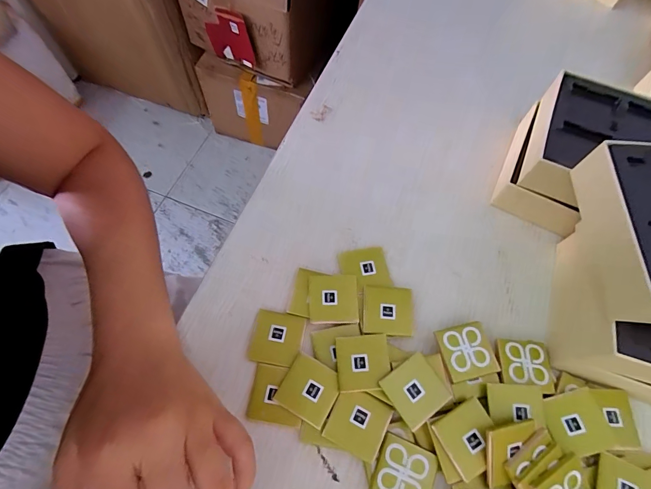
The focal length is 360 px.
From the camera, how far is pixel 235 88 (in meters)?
1.01

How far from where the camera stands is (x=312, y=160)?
1.101 ft

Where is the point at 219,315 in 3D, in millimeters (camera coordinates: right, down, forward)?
(-78, 52, 268)

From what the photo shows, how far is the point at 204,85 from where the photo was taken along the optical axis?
1.05 metres

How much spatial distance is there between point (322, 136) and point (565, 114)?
201mm

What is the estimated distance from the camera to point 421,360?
250 millimetres

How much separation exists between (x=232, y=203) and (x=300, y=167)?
84.6cm

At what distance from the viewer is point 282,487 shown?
0.23 metres

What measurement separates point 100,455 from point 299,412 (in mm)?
112

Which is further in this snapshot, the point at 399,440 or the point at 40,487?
the point at 40,487

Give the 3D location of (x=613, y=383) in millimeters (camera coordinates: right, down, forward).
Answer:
(195, 94, 247)

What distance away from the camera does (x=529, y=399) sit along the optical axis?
241mm

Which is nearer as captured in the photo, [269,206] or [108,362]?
[108,362]

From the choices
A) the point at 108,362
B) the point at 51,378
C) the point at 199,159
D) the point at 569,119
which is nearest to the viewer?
the point at 108,362

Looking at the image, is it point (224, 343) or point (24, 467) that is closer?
point (224, 343)

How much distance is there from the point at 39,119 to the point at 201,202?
0.90 m

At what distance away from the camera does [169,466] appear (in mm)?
173

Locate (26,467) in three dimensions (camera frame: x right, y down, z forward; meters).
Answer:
(-0.253, 0.189, 0.309)

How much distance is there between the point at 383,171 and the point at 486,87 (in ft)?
1.29

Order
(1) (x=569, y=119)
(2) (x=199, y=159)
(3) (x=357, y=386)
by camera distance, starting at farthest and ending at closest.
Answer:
(2) (x=199, y=159) > (1) (x=569, y=119) > (3) (x=357, y=386)

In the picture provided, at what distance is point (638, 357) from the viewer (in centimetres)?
20.6

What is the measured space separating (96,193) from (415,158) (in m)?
0.28

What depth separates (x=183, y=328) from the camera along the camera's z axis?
10.16 inches
